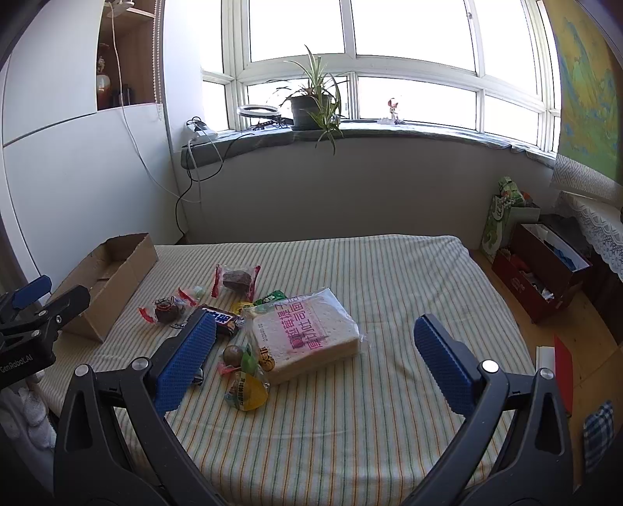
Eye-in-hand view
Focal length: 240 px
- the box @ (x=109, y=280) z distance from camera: 10.9 inches
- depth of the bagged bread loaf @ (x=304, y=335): 9.1 inches
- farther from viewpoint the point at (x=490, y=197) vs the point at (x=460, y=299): The point at (x=490, y=197)
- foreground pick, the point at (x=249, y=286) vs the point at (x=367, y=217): The point at (x=249, y=286)
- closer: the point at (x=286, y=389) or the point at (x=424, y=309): The point at (x=286, y=389)
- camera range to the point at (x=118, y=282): 11.9 inches
